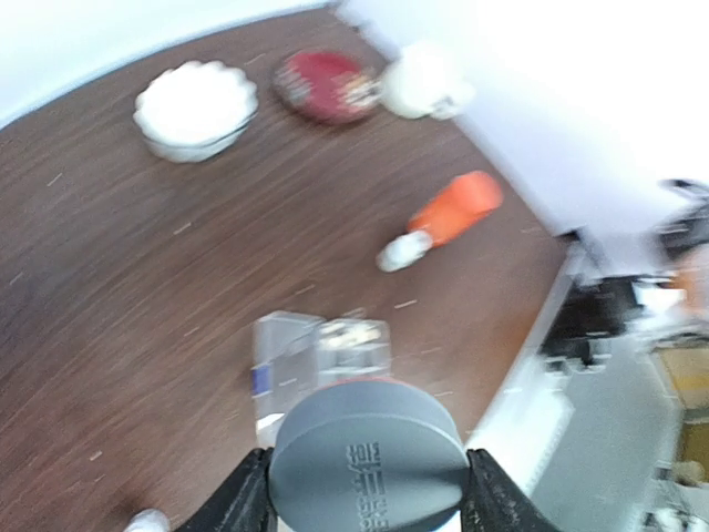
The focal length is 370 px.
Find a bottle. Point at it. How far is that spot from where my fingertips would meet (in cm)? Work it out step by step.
Where the fingertips would meet: pixel (368, 470), depth: about 9.3 cm
Bottle: pixel (471, 196), depth: about 40.2 cm
Ahead = object depth - fingertip depth = 40.2 - 9.3 = 30.9 cm
Right of the fingertips: about 11.9 cm
Down from the fingertips: about -14.3 cm
Total distance = sqrt(ahead^2 + right^2 + down^2) = sqrt(30.9^2 + 11.9^2 + (-14.3)^2) = 36.1 cm
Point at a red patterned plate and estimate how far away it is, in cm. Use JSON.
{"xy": [326, 85], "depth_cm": 52.3}
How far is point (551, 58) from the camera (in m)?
0.51
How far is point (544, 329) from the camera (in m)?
0.54
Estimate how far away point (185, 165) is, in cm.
39.6
